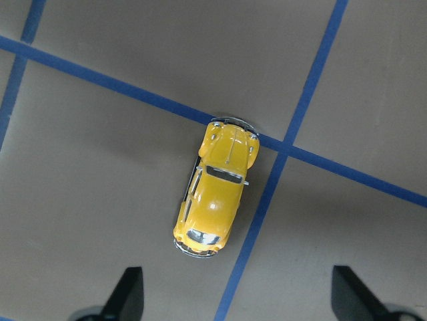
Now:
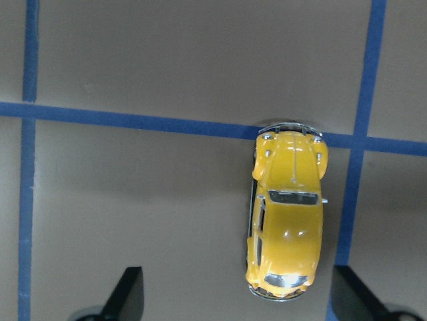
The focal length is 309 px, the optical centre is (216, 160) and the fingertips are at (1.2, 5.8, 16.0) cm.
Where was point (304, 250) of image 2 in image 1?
[222, 217]
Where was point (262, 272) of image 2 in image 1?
[186, 228]
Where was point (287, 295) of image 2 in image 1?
[202, 252]
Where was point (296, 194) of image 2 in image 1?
[226, 173]
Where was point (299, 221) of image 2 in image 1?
[223, 193]
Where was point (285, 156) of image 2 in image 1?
[225, 142]
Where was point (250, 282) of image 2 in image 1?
[175, 236]
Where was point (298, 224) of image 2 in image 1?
[222, 195]
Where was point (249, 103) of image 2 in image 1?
[210, 96]
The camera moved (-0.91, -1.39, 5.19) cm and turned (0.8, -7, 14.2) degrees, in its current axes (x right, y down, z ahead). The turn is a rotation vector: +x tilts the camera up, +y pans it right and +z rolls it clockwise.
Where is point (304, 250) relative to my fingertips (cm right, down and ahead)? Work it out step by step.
Same point in image 1: (222, 217)
Lens distortion: small
Without the rotation = (222, 217) rotated by (-0.8, 7, -14.2) degrees = (274, 214)
Parallax in y = 214 - 250 = -36 px
Pixels from centre = 214 - 160 = 54 px
Depth = (focal length * move down - pixels from centre * move ahead) / parallax = (309 * (-1.39) - 54 * 5.19) / (-36) = (-429.51 - 280.26) / (-36) = -709.77 / (-36) = 19.7 cm
Right of the camera = (x - centre x) * depth / focal length = (304 - 216) * 19.7 / 309 = 5.6 cm
Down from the camera = (y - centre y) * depth / focal length = (250 - 160) * 19.7 / 309 = 5.7 cm
From the fingertips = (right, down, depth) - fingertips = (5.6, 5.7, 19.7) - (1.2, 5.8, 16.0) = (4.4, -0.1, 3.7) cm
Between the fingers? no
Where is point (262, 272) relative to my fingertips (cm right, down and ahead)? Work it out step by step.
Same point in image 1: (186, 228)
Lens distortion: small
Without the rotation = (186, 228) rotated by (-0.8, 7, -14.2) degrees = (242, 233)
Parallax in y = 233 - 272 = -39 px
Pixels from centre = 233 - 160 = 73 px
Depth = (focal length * move down - pixels from centre * move ahead) / parallax = (309 * (-1.39) - 73 * 5.19) / (-39) = (-429.51 - 378.87) / (-39) = -808.38 / (-39) = 20.7 cm
Right of the camera = (x - centre x) * depth / focal length = (262 - 216) * 20.7 / 309 = 3.1 cm
Down from the camera = (y - centre y) * depth / focal length = (272 - 160) * 20.7 / 309 = 7.5 cm
From the fingertips = (right, down, depth) - fingertips = (3.1, 7.5, 20.7) - (1.2, 5.8, 16.0) = (1.9, 1.7, 4.7) cm
Between the fingers? no
